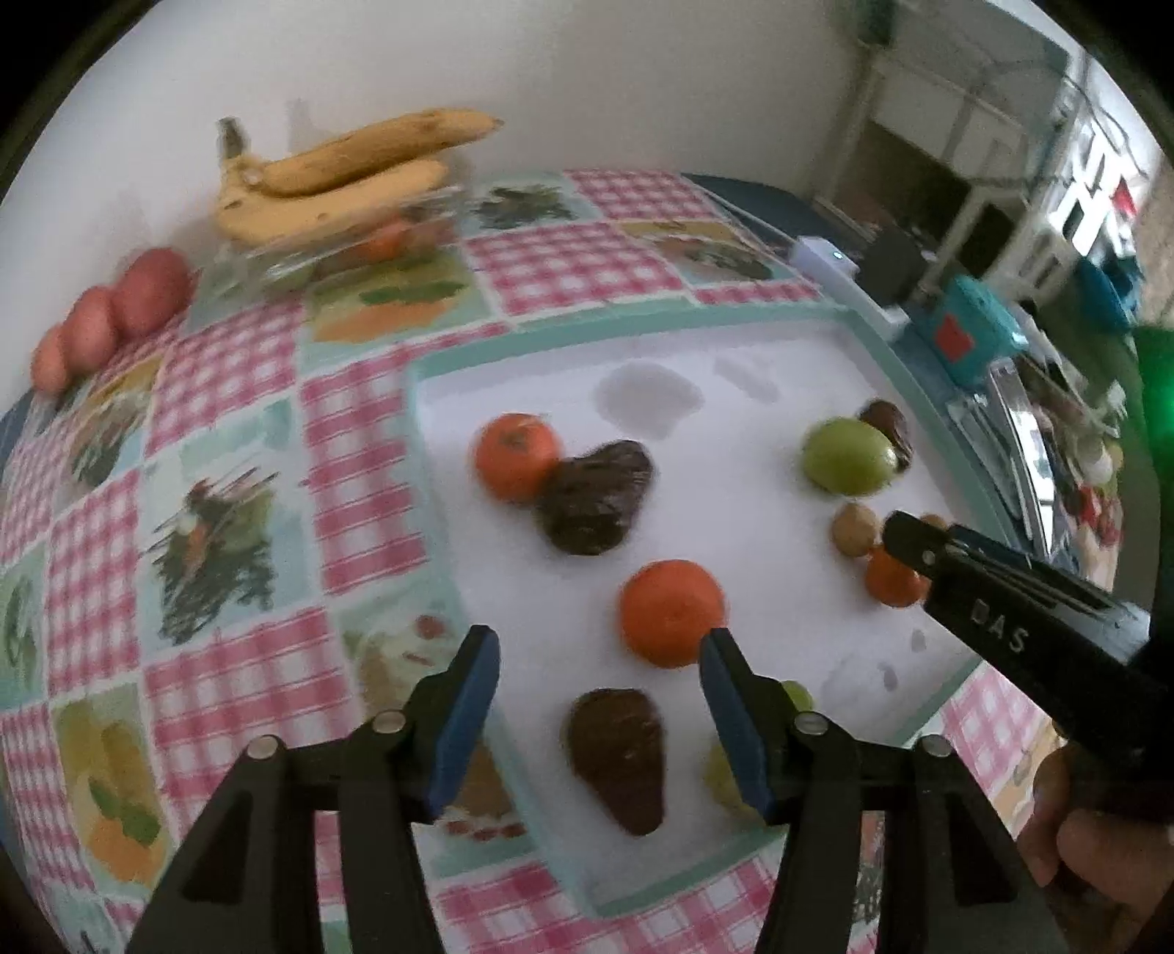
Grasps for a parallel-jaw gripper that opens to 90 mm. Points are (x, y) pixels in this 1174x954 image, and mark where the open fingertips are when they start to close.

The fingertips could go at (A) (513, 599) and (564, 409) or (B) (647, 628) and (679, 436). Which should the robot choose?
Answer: A

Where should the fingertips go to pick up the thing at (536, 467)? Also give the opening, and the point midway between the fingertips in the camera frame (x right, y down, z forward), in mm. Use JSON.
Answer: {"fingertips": [[547, 584], [572, 433]], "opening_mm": 69, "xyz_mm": [-14, -5, 181]}

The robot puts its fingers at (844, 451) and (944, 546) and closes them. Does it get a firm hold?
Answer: No

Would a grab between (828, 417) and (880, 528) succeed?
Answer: Yes

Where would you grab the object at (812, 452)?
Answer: [[782, 436], [887, 496]]

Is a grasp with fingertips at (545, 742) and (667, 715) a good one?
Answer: Yes

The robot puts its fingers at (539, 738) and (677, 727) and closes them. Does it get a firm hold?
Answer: Yes

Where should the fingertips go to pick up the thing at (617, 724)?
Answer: [[575, 818], [674, 699]]

